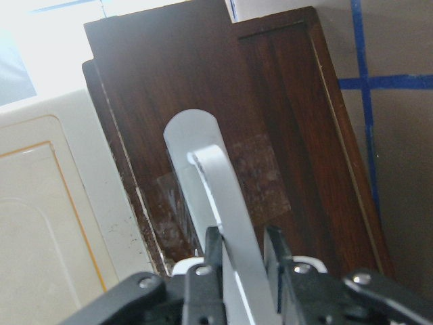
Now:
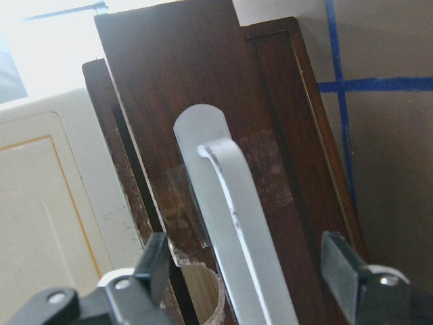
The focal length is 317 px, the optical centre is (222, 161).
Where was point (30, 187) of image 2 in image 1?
[29, 197]
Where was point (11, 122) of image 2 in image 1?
[9, 128]
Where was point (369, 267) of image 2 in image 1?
on the gripper
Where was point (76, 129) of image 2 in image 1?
[76, 134]
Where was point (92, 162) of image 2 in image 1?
[95, 170]
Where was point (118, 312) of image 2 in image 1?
on the gripper
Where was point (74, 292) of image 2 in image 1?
on the gripper
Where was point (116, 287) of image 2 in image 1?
on the gripper
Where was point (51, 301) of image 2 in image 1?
on the gripper
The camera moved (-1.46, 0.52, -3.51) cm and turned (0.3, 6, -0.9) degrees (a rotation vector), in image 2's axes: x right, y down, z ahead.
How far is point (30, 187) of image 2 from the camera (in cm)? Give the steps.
Match in image 1: (29, 197)
Lens distortion: small
With the camera's turn undone = (29, 197) rotated by (-0.3, -6, 0.9) degrees = (-21, 198)
Parallax in x = -21 − 30 = -51 px
Pixels from centre = -21 − 222 = -243 px
Depth = (focal length × move right − pixels from centre × move ahead) / parallax = (317 × (-1.46) − (-243) × (-3.51)) / (-51) = (-462.82 − 852.93) / (-51) = -1315.75 / (-51) = 25.8 cm
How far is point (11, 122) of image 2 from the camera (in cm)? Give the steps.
Match in image 1: (9, 128)
Lens distortion: small
With the camera's turn undone = (9, 128) rotated by (-0.3, -6, 0.9) degrees = (-42, 123)
Parallax in x = -42 − 11 = -53 px
Pixels from centre = -42 − 222 = -264 px
Depth = (focal length × move right − pixels from centre × move ahead) / parallax = (317 × (-1.46) − (-264) × (-3.51)) / (-53) = (-462.82 − 926.64) / (-53) = -1389.46 / (-53) = 26.2 cm
